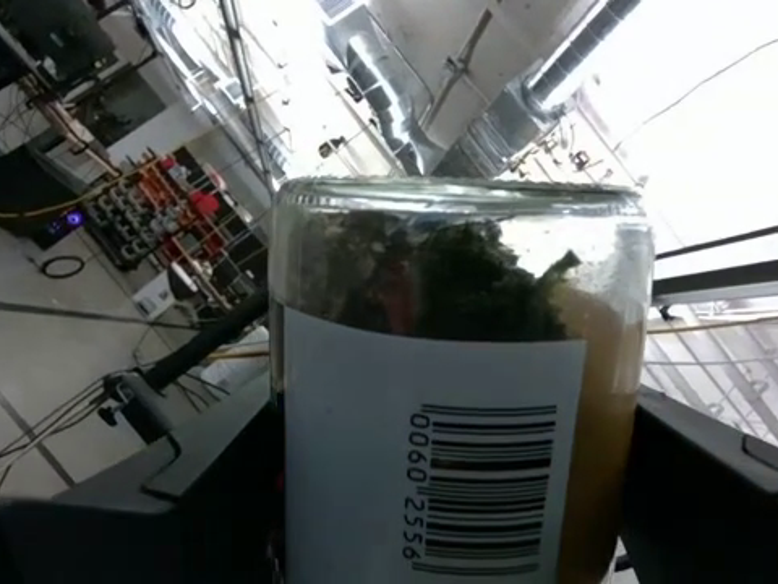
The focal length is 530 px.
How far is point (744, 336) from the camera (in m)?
2.688
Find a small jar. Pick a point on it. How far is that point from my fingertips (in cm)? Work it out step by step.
Where the fingertips would meet: at (440, 389), depth ≈ 11.0 cm
Small jar: at (461, 286), depth ≈ 6.5 cm
Forward = object depth − fingertip depth = 6.5 − 11.0 = -4.5 cm
Right of the fingertips ≈ -0.2 cm
Down from the fingertips ≈ -2.0 cm
Distance = √(forward² + right² + down²) = √((-4.5)² + (-0.2)² + (-2.0)²) = 4.9 cm
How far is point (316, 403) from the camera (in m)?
0.073
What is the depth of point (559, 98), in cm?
265.8
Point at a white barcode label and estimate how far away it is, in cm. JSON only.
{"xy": [431, 420], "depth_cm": 6.8}
